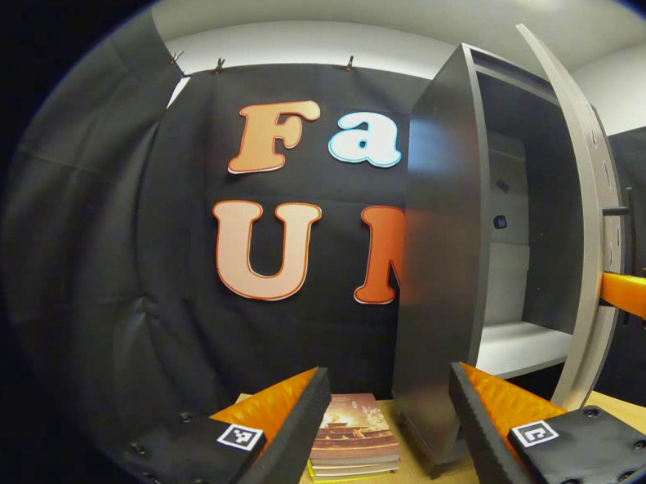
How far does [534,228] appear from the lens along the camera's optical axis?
527mm

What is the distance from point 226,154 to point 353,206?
0.445 meters

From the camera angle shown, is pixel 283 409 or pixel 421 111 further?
pixel 421 111

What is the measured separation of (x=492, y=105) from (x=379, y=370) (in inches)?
33.93

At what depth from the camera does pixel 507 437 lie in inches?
1.93

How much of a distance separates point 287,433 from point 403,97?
1001 mm

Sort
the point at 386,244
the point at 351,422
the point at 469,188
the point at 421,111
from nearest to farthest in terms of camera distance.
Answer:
the point at 469,188
the point at 351,422
the point at 421,111
the point at 386,244

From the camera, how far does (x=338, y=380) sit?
68.6cm

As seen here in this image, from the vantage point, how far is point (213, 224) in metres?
0.738

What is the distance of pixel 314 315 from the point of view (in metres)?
0.696

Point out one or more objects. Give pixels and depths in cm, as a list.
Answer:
- bare white shelf (518, 348): 33.9 cm
- grey cabinet (440, 281): 37.0 cm

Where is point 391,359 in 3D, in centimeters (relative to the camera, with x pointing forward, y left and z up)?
(67.3, -18.5, -39.2)

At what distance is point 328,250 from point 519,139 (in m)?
0.679

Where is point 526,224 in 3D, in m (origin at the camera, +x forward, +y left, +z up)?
(0.553, -0.547, 0.064)

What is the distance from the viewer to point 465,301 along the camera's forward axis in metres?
0.287

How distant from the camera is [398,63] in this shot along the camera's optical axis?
0.792 meters

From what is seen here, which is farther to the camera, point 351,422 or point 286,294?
point 286,294

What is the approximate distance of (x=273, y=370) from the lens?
2.310 ft
